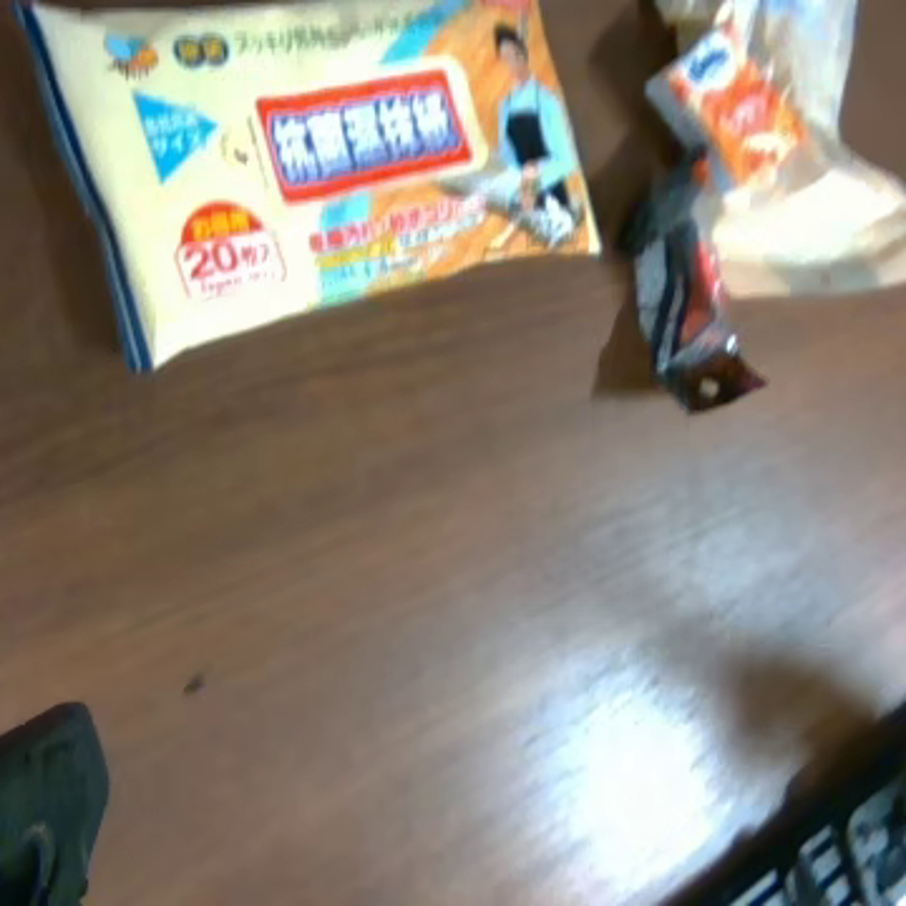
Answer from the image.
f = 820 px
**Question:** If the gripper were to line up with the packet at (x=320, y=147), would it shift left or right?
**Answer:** left

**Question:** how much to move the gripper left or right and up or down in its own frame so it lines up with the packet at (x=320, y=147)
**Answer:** left 77 mm, up 38 mm

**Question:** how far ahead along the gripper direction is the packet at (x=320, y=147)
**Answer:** 284 mm

